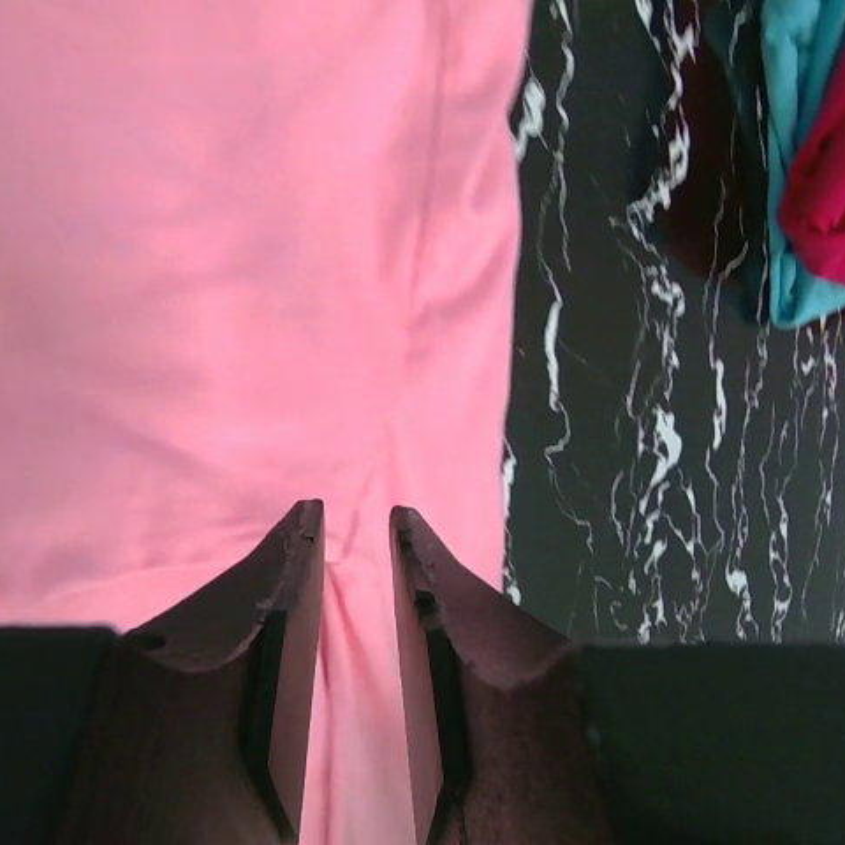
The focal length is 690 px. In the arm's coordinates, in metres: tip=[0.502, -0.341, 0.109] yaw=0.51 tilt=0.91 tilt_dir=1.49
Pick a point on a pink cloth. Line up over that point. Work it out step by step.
Pink cloth: at (157, 271)
Spot straight below the gripper: (201, 454)
Offset right in the image ≈ -0.012 m
Offset up in the image ≈ 0.056 m
Image right, in the arm's axes = (cos(yaw), sin(yaw)) = (cos(0.51), sin(0.51)) = (0.873, 0.488)
Image up, in the arm's axes = (-sin(yaw), cos(yaw)) = (-0.488, 0.873)
Move = offset right × image right + offset up × image up = -0.012 × (0.873, 0.488) + 0.056 × (-0.488, 0.873) = (-0.038, 0.043) m
New position = tip + move = (0.502, -0.341) + (-0.038, 0.043) = (0.464, -0.298) m
Distance to move = √((-0.038)² + 0.043²) = 0.057 m
Already lined up (within 0.02 m)? 0.057 ≥ 0.02, so no
